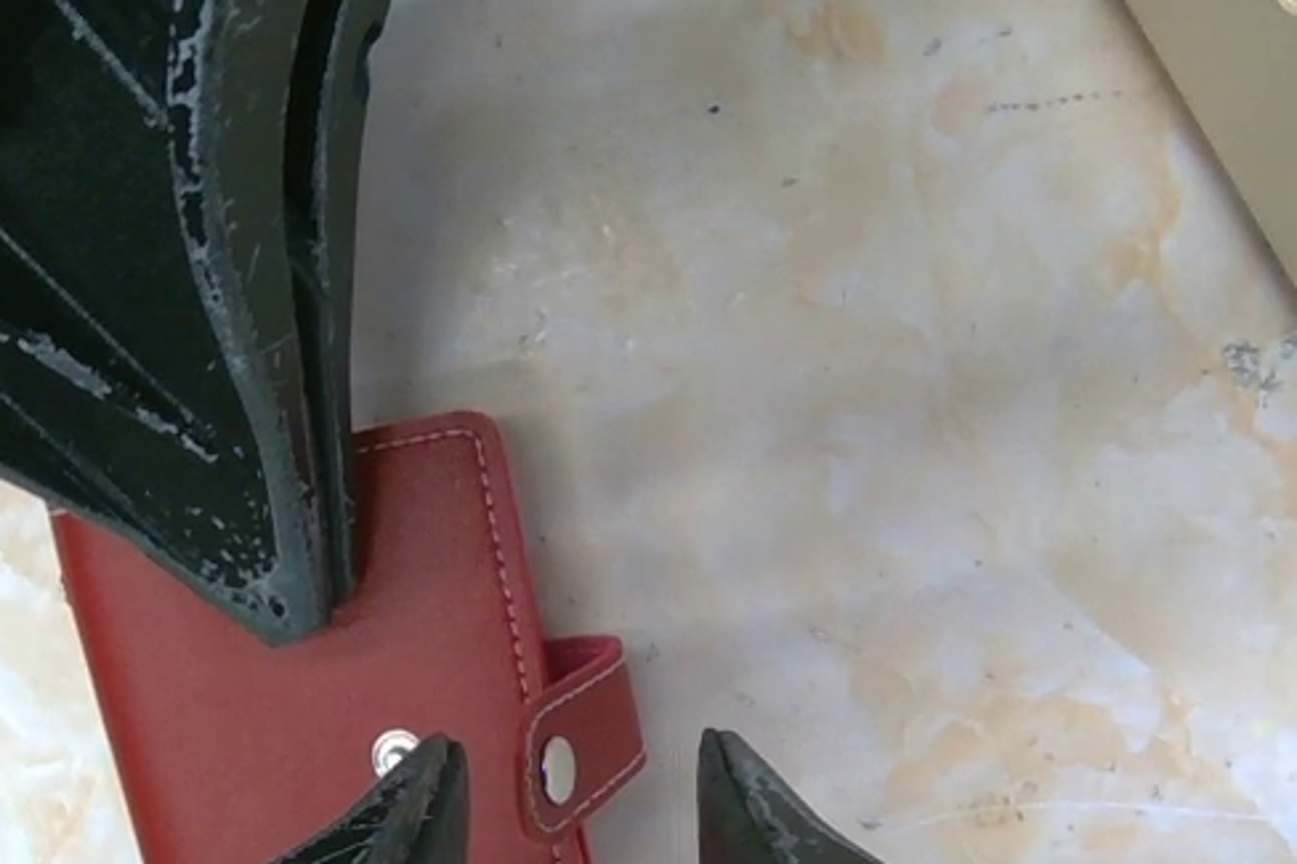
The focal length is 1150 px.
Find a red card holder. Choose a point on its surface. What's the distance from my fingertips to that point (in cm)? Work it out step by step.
Where the fingertips would meet: at (581, 757), depth ≈ 14.9 cm
Red card holder: at (256, 729), depth ≈ 18.9 cm
Ahead = object depth - fingertip depth = 18.9 - 14.9 = 4.0 cm
Right of the fingertips ≈ -5.5 cm
Down from the fingertips ≈ 0.1 cm
Straight-line distance = sqrt(ahead^2 + right^2 + down^2) = sqrt(4.0^2 + (-5.5)^2 + 0.1^2) = 6.8 cm
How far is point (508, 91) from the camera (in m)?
0.18
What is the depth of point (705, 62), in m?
0.18
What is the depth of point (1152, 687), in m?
0.20
